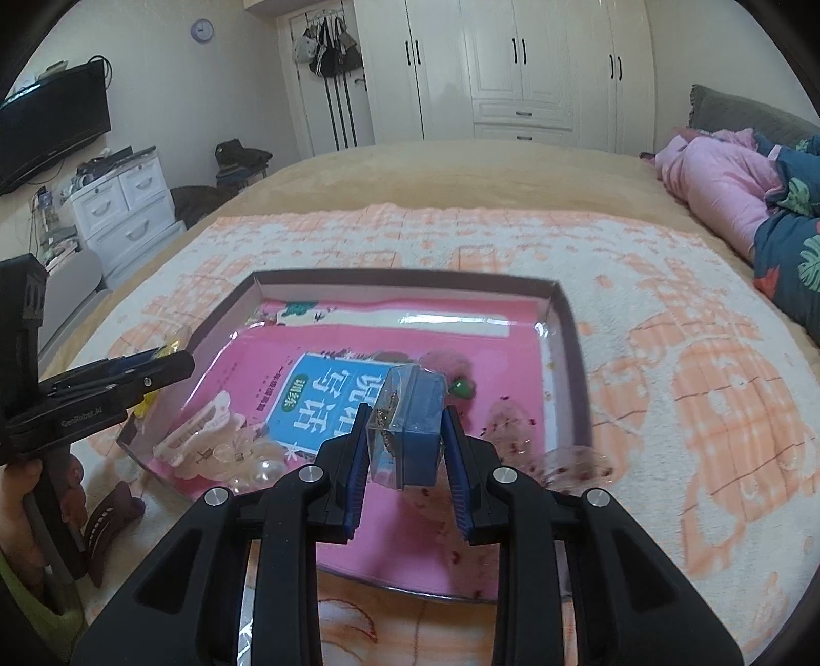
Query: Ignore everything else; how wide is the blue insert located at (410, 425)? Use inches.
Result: around 1.0 inches
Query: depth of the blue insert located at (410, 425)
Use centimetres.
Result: around 10.0 centimetres
